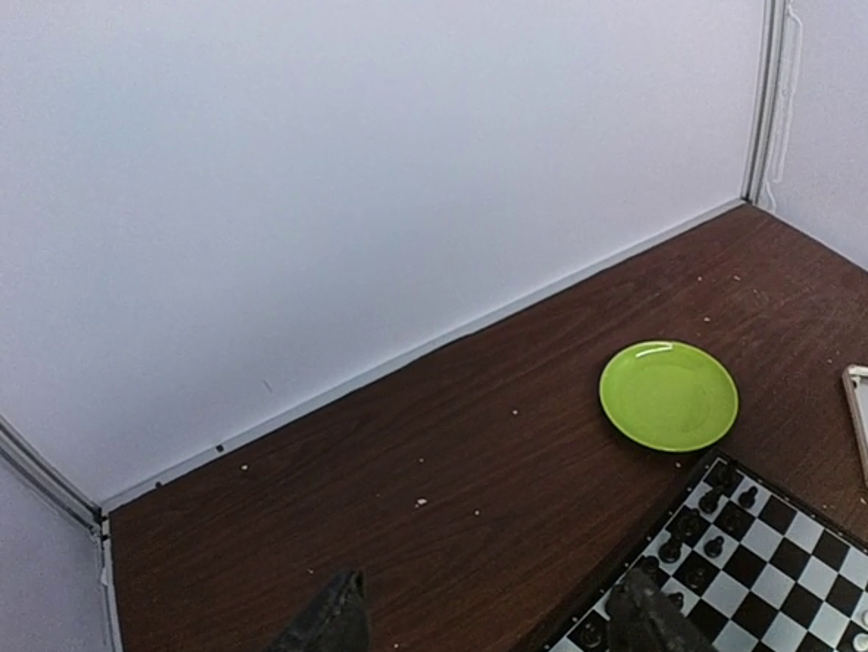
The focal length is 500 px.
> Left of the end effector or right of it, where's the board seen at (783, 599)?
Should be right.
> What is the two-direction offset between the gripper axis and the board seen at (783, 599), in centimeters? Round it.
Move the gripper 24 cm to the right and 24 cm down.
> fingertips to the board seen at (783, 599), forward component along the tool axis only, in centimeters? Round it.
Approx. 14 cm.
